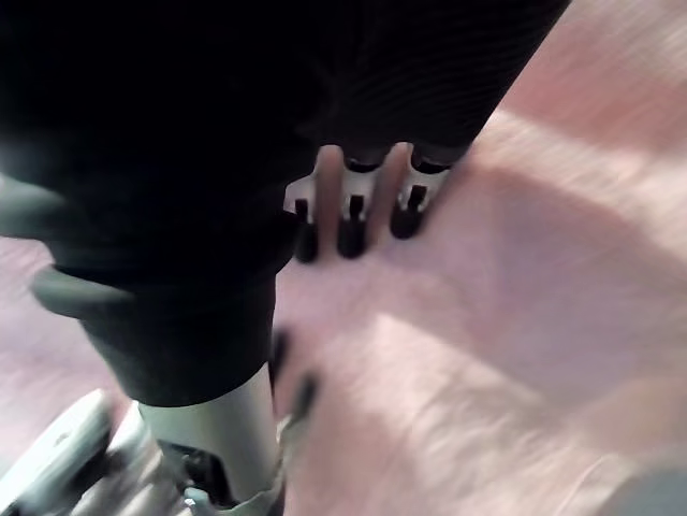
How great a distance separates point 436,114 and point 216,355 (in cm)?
6.4

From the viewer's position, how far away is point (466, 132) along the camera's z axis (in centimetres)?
7.6

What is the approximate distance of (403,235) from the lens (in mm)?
167

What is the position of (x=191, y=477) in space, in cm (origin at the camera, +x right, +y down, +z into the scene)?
(-3.0, 4.4, 6.9)

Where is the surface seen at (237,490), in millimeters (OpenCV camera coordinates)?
(-21, 47, 70)

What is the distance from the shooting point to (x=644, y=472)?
144 mm

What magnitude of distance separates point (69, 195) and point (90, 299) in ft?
0.05

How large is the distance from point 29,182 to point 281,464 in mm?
88

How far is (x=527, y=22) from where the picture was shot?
0.05 meters

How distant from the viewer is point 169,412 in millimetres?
59

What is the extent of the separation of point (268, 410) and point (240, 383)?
17 millimetres

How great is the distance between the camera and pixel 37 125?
0.03 meters

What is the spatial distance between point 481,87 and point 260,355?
66 mm

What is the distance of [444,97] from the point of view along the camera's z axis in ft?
0.21

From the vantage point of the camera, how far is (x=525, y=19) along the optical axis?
0.05 metres

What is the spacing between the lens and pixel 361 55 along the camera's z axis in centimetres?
4.6

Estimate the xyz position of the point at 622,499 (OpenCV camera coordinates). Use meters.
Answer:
(0.130, 0.102, 0.143)
